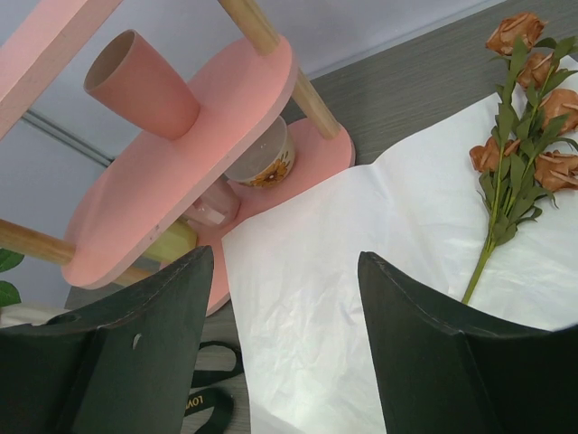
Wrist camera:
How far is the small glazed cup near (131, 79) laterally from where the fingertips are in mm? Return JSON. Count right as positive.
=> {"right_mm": -153}
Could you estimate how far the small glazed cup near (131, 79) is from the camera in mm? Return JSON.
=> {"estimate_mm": 342}
